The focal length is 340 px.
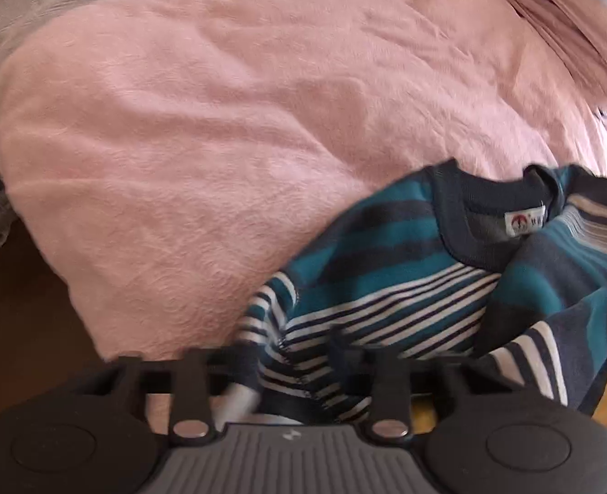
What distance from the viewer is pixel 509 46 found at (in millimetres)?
369

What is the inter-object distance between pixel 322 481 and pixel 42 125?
0.898 feet

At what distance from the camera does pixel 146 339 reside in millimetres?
163

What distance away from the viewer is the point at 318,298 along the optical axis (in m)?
0.159

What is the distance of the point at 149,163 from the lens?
0.627ft

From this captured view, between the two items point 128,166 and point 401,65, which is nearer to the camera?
point 128,166

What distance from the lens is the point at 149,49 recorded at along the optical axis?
0.215m

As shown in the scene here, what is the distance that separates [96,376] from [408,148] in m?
0.233

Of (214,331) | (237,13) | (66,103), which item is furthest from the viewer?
(237,13)

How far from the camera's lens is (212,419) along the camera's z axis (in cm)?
6.2

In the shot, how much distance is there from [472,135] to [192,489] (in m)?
0.302

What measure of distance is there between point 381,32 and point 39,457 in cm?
39.0

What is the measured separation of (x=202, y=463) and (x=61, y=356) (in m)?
0.771

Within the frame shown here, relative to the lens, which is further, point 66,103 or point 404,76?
point 404,76

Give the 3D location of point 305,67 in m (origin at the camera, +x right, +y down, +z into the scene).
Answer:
(0.002, -0.142, 0.244)

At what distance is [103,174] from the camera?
0.186 meters

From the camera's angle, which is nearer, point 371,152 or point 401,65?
point 371,152

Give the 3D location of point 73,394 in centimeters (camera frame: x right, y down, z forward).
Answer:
(-5.6, 3.6, 6.4)

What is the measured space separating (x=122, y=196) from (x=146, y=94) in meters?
0.081

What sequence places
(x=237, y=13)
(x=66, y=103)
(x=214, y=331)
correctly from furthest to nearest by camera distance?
(x=237, y=13)
(x=66, y=103)
(x=214, y=331)

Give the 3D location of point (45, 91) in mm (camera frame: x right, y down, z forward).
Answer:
(-194, -119, 182)

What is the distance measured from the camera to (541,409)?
0.057 m

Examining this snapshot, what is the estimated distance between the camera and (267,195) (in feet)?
0.641
